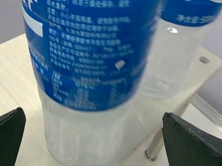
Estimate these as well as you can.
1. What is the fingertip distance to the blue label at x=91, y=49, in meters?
The blue label at x=91, y=49 lies roughly 0.064 m from the fingertips.
